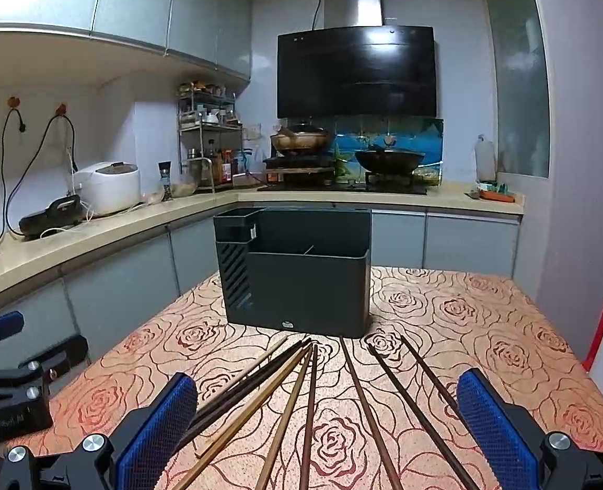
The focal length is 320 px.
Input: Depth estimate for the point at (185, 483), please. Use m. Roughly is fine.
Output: Looks like 0.19m.
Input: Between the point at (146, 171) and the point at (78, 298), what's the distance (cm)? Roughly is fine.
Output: Around 83cm, point to point.
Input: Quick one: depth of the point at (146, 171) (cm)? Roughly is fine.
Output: Estimated at 133cm.
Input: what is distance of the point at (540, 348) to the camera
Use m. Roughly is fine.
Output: It's roughly 0.33m from the lens.
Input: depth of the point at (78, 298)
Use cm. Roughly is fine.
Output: 66cm or so.
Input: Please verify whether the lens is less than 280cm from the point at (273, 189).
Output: Yep
